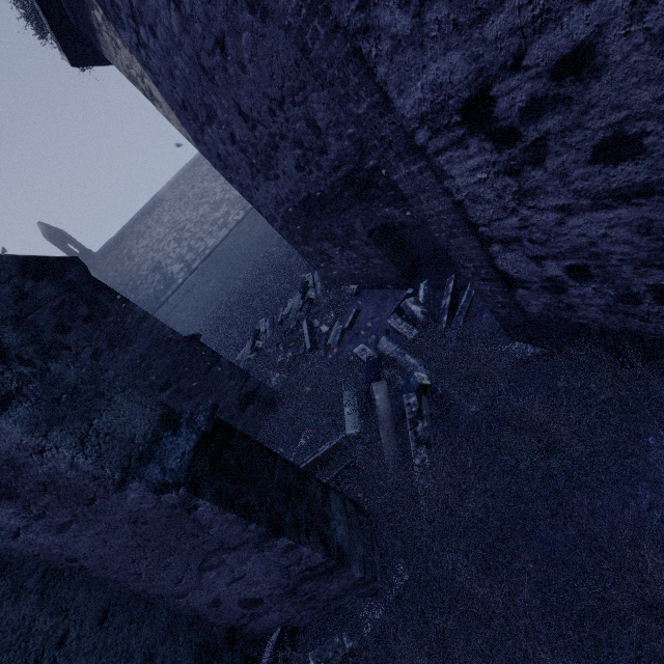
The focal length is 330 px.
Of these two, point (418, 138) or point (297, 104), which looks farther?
point (297, 104)

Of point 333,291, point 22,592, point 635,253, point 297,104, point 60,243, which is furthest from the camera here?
point 60,243

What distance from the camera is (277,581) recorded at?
2551 mm

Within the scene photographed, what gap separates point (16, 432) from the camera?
1.68 metres

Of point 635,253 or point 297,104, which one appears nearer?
point 635,253

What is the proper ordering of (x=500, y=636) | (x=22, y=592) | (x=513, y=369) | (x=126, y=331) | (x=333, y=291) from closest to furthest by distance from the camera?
(x=500, y=636), (x=22, y=592), (x=513, y=369), (x=126, y=331), (x=333, y=291)

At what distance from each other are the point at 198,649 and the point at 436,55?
4.34 m

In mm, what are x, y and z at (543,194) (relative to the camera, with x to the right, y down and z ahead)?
(1218, -793, 1916)

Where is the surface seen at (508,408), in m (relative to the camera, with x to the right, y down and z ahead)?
(1.59, 0.69, 2.99)

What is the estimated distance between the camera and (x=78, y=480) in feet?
6.08

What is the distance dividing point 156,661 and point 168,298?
25074 millimetres

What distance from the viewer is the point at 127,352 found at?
476cm

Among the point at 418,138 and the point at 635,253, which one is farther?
the point at 418,138

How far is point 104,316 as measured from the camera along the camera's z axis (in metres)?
4.64

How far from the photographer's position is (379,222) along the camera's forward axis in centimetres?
488

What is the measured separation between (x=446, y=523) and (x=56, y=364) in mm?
2943

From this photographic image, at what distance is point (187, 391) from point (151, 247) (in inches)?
1016

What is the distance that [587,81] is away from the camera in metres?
1.37

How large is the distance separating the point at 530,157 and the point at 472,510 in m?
2.40

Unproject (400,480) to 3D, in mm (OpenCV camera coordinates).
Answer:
(650, 1402, 3127)

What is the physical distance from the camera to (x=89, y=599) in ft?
7.57

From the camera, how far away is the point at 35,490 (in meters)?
1.86

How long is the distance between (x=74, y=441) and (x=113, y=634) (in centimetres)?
162
